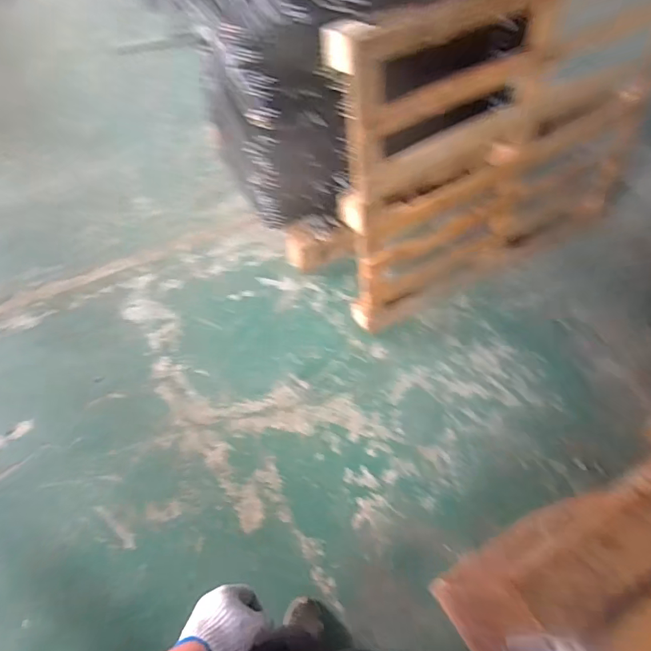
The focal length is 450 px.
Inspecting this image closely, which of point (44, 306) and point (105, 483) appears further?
point (44, 306)

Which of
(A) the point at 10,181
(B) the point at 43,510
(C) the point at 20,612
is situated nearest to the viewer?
(C) the point at 20,612

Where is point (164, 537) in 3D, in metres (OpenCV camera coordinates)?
(-0.506, 0.668, 1.356)

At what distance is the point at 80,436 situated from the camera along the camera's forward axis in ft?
4.930

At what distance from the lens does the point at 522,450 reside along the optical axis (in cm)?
157.2

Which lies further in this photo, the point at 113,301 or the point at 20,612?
the point at 113,301

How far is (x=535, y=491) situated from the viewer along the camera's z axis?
4.936 feet

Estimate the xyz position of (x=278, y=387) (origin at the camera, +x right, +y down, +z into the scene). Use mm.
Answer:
(-175, 232, 1632)

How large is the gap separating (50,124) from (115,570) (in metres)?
1.937

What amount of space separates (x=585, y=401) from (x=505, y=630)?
4.121 feet

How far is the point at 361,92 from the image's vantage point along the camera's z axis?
107.5 centimetres

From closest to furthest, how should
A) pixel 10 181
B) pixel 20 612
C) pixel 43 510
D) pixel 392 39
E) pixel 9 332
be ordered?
pixel 392 39, pixel 20 612, pixel 43 510, pixel 9 332, pixel 10 181

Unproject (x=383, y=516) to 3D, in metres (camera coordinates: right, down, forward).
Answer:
(0.187, 0.628, 1.451)

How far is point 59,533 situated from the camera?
1.340 m

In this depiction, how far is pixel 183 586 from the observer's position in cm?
129.6

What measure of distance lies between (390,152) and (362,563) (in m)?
1.281

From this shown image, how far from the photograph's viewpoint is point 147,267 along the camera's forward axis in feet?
6.096

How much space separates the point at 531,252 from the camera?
1.944 metres

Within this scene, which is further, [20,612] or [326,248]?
[326,248]

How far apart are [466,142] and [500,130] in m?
0.113

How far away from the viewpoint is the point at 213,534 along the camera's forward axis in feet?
4.491

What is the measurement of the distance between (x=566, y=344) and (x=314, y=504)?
1.233 metres

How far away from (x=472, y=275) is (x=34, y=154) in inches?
80.75
